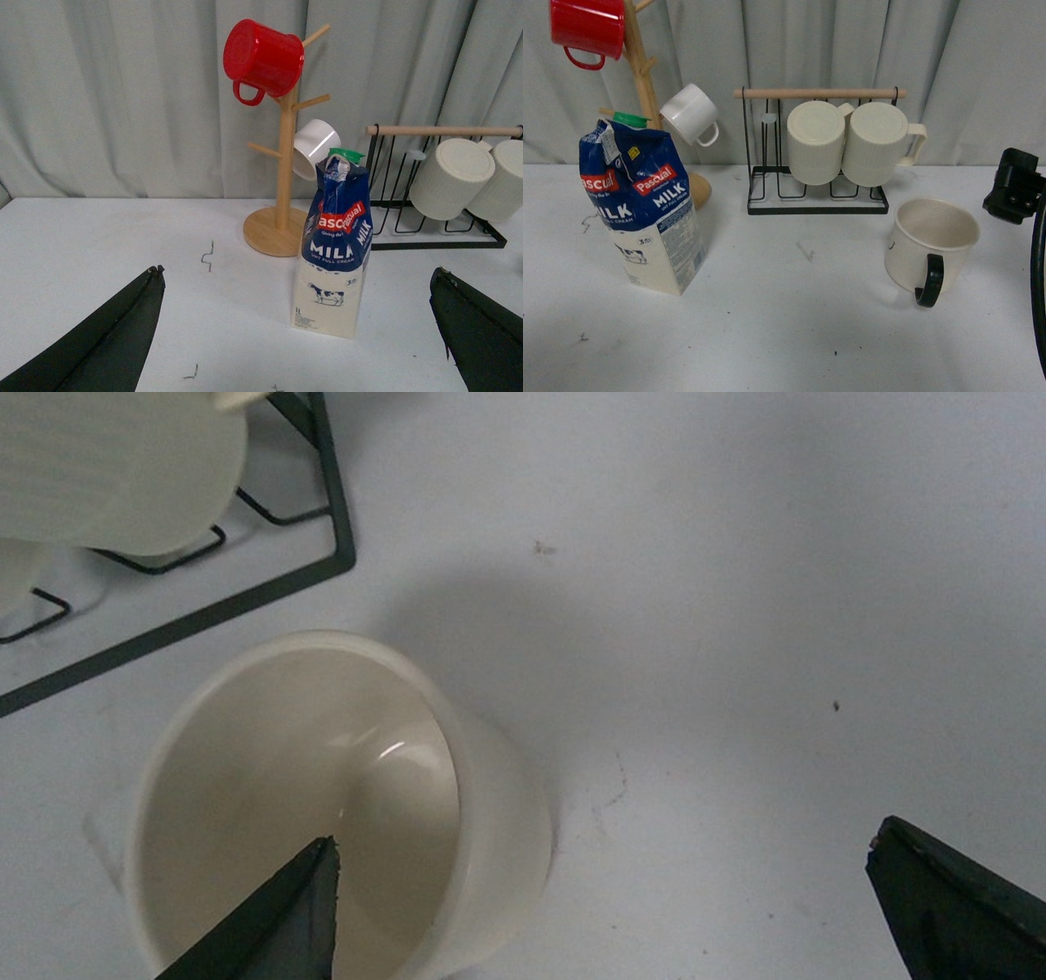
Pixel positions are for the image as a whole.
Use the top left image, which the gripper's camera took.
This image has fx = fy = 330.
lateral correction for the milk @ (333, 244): right: 5.8 cm
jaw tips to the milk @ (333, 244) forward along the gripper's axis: 16.1 cm
